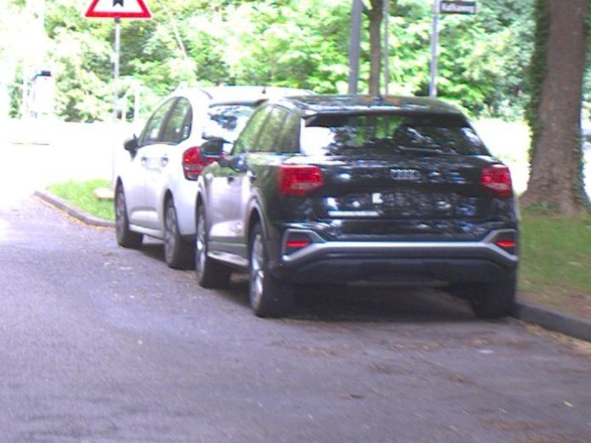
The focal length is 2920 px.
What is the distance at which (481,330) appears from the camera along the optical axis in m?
19.4

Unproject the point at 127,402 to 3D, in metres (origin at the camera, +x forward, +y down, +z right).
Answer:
(14.77, 0.91, -0.85)

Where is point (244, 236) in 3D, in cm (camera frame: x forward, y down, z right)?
(2163, 11, -38)

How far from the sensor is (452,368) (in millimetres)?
16877

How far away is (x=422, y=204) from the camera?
764 inches

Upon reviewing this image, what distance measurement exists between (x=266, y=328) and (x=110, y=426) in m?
5.86

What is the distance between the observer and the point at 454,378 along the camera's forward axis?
1625 cm

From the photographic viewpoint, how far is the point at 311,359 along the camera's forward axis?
56.8 feet

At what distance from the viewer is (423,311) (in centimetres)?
2100

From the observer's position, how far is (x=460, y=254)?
19389 millimetres

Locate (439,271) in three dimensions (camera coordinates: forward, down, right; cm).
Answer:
(1943, 33, 95)

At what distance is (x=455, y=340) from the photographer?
1895cm

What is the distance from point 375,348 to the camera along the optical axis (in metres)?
18.2
